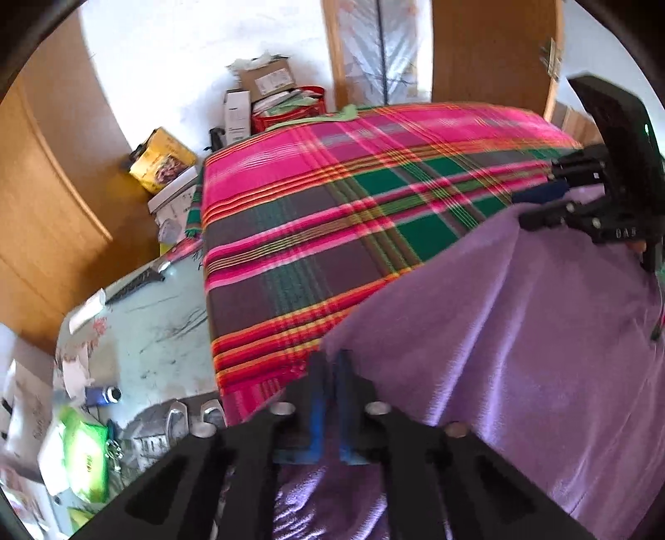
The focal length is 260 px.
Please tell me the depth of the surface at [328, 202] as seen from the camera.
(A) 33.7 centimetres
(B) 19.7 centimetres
(B) 19.7 centimetres

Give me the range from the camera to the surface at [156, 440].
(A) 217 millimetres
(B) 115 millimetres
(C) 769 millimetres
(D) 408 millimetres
(A) 217 millimetres

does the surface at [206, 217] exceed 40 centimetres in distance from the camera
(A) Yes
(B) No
(B) No

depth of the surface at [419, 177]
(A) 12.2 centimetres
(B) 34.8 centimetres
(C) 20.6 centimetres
(C) 20.6 centimetres

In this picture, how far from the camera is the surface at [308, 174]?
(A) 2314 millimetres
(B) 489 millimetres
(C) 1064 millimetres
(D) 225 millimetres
(D) 225 millimetres

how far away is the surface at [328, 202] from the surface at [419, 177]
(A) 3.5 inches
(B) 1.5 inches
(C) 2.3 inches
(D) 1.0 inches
(A) 3.5 inches

